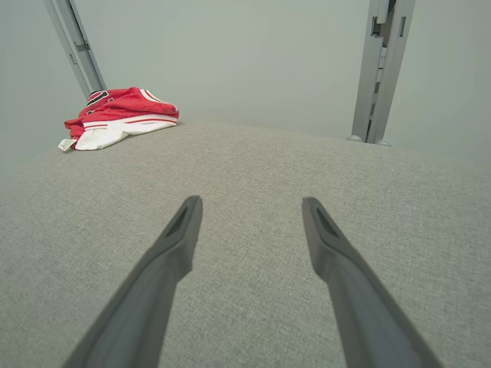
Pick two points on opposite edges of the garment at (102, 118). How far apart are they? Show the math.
Actual span ≈ 18.0 cm
Edges: (68, 129), (161, 100)
Span in pixels = √((161 − 68)² + (129 − 100)²) = 97 px
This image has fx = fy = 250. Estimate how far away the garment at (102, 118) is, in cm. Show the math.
Depth = focal length × actual span ÷ span in pixels = 250 × 18.0 ÷ 97 = 46.4 cm
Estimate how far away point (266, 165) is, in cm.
32.1
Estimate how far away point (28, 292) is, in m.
0.22
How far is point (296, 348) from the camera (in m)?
0.15
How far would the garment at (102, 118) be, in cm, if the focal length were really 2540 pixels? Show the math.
Depth = focal length × actual span ÷ span in pixels = 2540 × 18.0 ÷ 97 = 471.3 cm
